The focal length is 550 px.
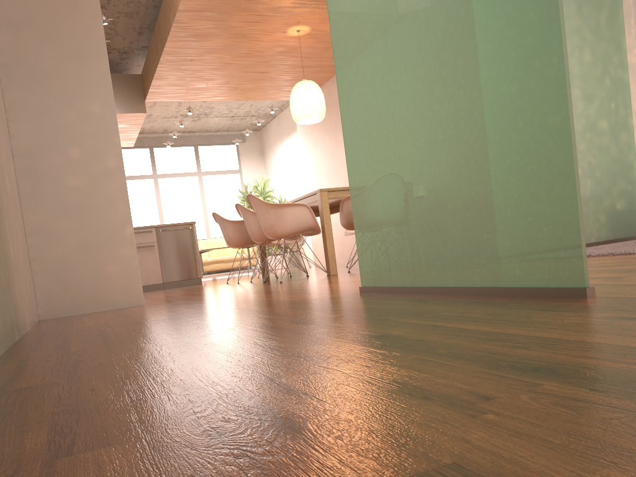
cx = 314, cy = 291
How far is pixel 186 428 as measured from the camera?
74 centimetres

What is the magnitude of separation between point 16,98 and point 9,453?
3.79 m

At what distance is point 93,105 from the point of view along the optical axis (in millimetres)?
3974

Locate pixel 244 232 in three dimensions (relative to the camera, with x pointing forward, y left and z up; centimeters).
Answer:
(634, 80, 68)

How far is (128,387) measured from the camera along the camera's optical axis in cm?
108

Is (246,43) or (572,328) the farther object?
(246,43)

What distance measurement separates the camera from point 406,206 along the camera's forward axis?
2257 mm

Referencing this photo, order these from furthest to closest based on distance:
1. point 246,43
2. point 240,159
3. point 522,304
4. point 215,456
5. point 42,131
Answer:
1. point 240,159
2. point 246,43
3. point 42,131
4. point 522,304
5. point 215,456

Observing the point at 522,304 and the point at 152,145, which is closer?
the point at 522,304

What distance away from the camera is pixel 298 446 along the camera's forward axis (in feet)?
2.03

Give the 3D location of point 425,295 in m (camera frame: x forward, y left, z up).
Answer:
(2.15, -0.44, -0.01)

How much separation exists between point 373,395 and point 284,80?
312 inches

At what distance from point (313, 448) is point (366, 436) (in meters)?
0.06

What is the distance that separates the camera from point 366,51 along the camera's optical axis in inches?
93.1

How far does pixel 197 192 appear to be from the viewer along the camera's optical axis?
1286cm

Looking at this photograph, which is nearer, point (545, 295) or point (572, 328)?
point (572, 328)

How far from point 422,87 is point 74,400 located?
5.41 ft

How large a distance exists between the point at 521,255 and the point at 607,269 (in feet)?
2.52

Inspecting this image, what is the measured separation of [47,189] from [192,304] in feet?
4.69

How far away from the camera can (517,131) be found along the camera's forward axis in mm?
1659

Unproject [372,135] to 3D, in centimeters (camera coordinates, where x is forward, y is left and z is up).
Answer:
(242, -26, 69)

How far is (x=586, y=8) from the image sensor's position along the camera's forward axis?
439cm

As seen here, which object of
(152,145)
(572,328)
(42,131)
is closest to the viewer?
(572,328)
